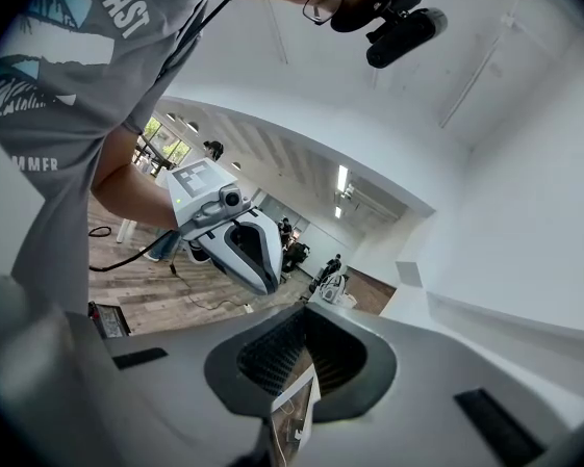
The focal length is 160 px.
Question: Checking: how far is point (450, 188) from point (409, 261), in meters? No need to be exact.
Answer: 0.80 meters

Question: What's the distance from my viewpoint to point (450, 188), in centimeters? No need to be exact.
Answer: 99 centimeters

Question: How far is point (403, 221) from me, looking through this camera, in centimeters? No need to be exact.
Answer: 251 centimeters

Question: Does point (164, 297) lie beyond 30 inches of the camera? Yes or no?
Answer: Yes

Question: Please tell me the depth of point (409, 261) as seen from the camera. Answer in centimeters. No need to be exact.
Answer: 104 centimeters

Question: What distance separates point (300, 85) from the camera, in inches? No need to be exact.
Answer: 61 inches

